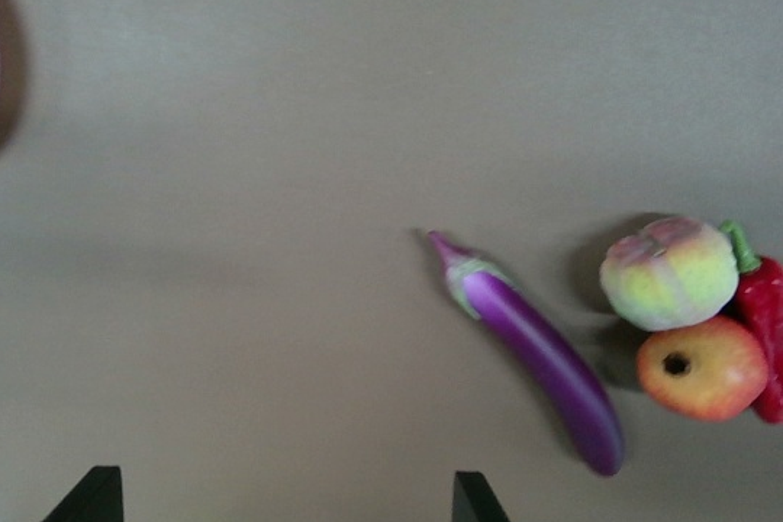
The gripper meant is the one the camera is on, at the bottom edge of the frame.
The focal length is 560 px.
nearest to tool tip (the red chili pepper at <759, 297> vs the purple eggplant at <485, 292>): purple eggplant
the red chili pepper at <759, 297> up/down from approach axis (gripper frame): 3.9 cm up
